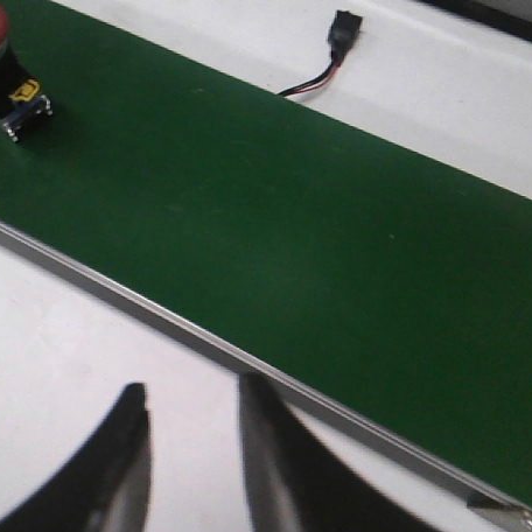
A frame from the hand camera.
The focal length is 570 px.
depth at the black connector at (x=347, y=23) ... 16.7 inches
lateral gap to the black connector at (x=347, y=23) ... Right: 4.3 inches
